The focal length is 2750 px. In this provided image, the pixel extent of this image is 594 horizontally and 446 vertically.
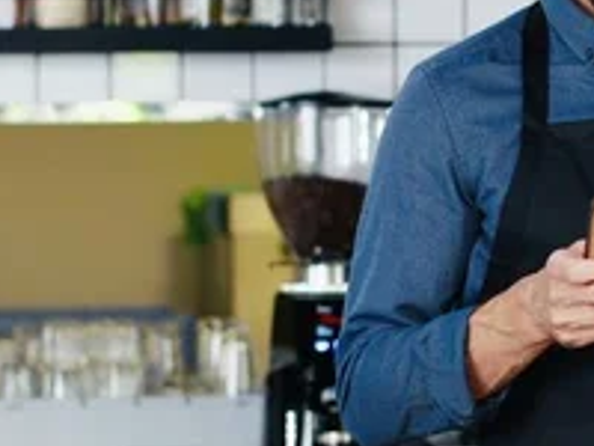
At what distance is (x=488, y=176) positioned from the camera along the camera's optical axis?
2655mm

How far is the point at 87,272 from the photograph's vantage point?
15.0 feet

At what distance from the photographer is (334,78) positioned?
4584 mm

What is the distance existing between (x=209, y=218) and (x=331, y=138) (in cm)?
28

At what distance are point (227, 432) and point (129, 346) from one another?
8.4 inches

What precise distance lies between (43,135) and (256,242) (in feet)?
1.29

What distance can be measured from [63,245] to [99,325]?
147mm

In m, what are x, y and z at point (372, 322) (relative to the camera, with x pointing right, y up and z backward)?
(0.07, -0.10, -2.64)

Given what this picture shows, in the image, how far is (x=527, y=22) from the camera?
270 cm

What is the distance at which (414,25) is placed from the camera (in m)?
4.60

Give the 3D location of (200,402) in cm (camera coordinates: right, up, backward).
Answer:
(-16, -29, -450)

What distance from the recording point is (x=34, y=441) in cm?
447

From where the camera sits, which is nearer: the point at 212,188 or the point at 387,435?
the point at 387,435

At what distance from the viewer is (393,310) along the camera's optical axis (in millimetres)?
2625

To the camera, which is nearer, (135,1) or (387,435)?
(387,435)

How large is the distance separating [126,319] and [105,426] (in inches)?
7.7

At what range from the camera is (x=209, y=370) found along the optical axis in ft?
15.0

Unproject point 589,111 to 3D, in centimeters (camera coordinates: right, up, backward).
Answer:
(29, 11, -267)

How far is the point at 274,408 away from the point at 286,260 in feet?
1.10

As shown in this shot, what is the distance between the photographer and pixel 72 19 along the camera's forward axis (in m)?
4.45
